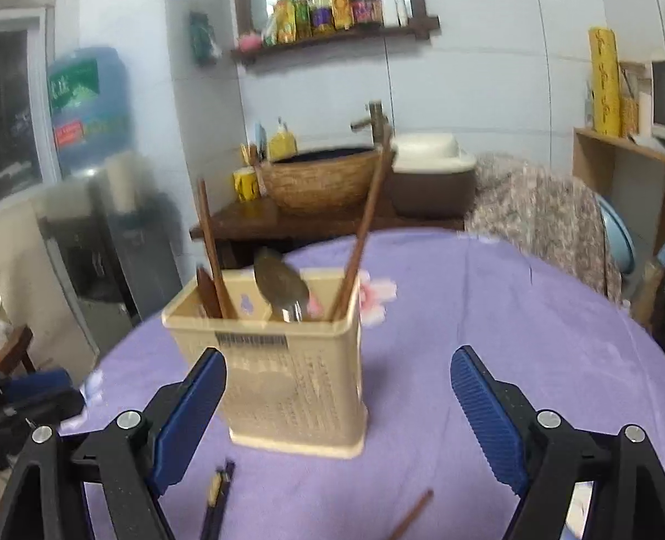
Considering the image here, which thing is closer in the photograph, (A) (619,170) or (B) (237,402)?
(B) (237,402)

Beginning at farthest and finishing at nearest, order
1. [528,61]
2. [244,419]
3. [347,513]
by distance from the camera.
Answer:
1. [528,61]
2. [244,419]
3. [347,513]

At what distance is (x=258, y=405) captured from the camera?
0.25 meters

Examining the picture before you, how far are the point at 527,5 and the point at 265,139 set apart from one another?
1.14 metres

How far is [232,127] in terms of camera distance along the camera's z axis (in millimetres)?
1165

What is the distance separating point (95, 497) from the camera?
21.7 cm

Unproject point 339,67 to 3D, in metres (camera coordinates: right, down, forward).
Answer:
(0.022, -0.727, 1.059)

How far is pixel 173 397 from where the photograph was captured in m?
0.08

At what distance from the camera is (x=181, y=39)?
814mm

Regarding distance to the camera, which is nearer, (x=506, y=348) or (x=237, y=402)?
(x=237, y=402)

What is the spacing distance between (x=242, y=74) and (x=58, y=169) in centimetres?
80.5

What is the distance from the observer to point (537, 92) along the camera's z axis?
90.9 cm

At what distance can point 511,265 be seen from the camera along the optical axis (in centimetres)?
49.9

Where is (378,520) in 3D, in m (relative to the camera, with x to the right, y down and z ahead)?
(0.035, 0.196, 0.209)

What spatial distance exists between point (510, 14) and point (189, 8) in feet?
3.62

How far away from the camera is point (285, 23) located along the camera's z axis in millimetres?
944

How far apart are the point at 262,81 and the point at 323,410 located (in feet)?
4.13

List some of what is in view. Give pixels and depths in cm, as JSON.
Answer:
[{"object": "thin brown stick", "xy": [392, 536], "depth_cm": 19.2}]
